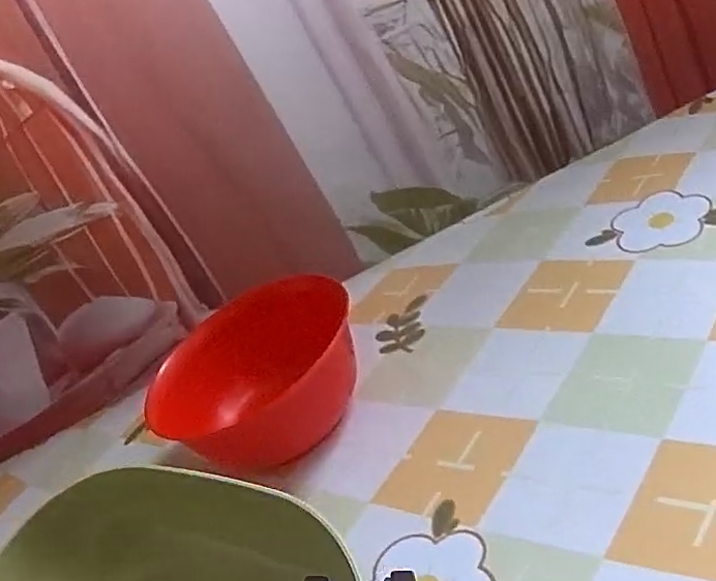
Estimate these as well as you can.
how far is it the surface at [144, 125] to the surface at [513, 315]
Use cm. roughly 32.1 centimetres
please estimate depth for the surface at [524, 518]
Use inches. roughly 10.8 inches
